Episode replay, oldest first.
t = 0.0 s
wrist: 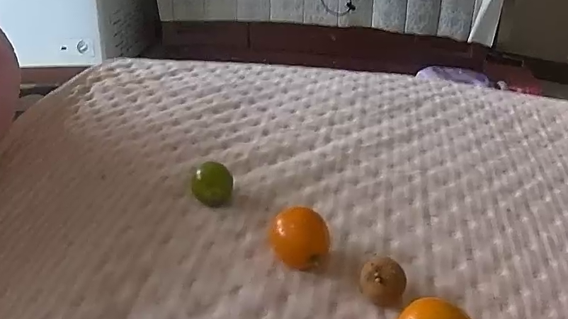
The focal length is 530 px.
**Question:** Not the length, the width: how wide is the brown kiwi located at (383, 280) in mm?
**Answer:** 24

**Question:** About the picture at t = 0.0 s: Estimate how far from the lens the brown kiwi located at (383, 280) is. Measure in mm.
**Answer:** 255

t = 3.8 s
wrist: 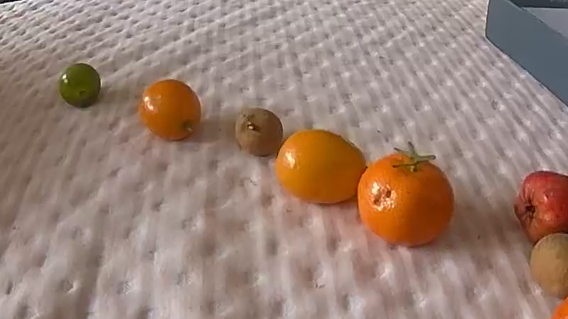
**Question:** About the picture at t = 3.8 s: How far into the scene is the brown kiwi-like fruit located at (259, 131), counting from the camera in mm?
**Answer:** 251

